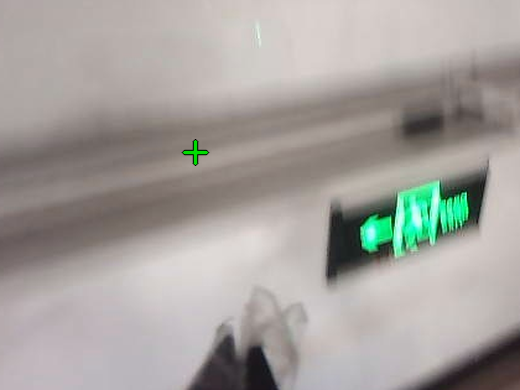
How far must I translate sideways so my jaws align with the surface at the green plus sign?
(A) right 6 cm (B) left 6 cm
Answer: (B) left 6 cm
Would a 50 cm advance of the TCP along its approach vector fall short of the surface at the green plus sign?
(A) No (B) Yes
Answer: (A) No
